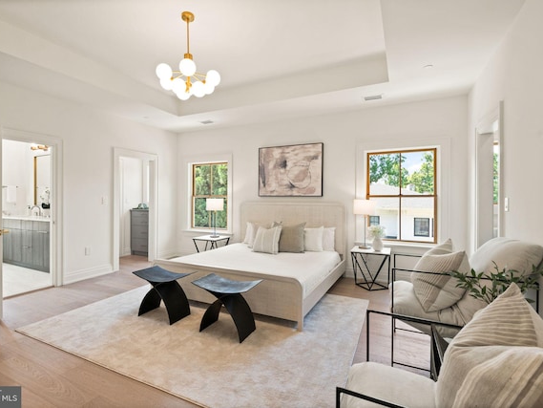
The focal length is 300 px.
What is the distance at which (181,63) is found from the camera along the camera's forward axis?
265 centimetres

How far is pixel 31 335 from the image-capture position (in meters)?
2.60

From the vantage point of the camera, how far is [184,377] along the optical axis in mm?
2041

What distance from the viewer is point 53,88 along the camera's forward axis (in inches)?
146

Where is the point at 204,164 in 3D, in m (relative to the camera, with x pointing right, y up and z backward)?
(-1.40, 0.82, -6.24)

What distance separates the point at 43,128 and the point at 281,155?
3.50m

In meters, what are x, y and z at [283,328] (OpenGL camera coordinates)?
(0.11, -1.18, -2.86)

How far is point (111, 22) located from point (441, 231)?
4.68 metres

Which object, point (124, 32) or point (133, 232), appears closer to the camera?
point (124, 32)

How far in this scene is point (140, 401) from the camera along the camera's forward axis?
1.80 m

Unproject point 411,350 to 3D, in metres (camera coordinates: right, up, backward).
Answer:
(1.13, -1.19, -2.48)

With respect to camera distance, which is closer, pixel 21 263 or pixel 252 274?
pixel 252 274

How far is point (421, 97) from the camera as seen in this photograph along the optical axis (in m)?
4.21

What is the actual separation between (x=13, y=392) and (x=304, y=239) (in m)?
3.51

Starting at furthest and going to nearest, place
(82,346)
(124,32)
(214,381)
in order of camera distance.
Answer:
(124,32)
(82,346)
(214,381)

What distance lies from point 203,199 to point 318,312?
3.81 m

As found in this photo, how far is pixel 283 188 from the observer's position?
5.24 m

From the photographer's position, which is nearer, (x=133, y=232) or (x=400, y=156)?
(x=400, y=156)

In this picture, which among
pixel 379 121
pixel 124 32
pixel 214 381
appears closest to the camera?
pixel 214 381

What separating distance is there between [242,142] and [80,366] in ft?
14.0

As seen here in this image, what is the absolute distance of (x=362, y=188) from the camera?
15.4 ft

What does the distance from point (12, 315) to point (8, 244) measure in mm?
3213

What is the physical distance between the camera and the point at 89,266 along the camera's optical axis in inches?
180
